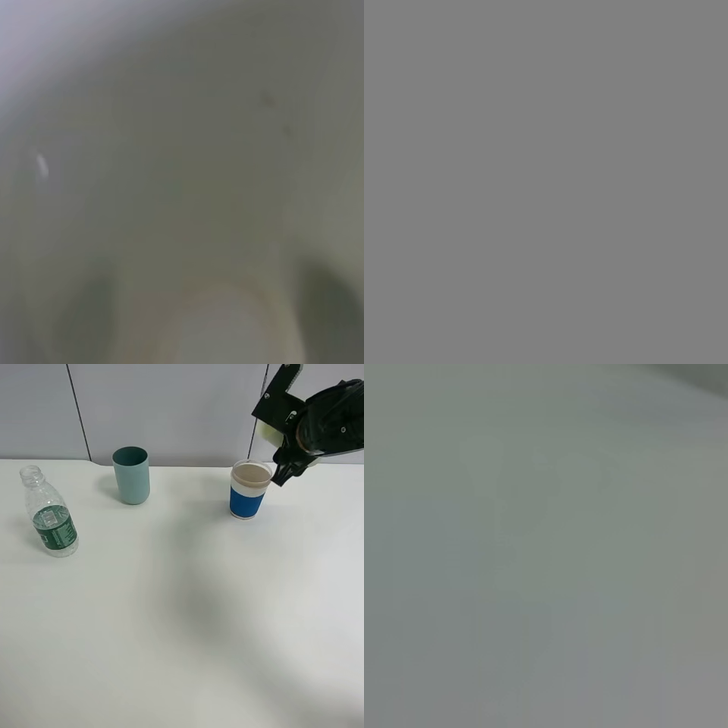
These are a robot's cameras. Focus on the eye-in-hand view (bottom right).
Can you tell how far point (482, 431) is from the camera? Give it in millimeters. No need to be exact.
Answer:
about 407mm
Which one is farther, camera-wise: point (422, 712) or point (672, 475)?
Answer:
point (672, 475)
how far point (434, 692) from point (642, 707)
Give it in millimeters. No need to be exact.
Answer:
about 65mm
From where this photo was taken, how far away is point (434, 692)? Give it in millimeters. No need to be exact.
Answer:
about 348mm
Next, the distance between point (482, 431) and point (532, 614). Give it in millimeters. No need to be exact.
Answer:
about 78mm
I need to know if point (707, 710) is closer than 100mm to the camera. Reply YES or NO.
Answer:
NO
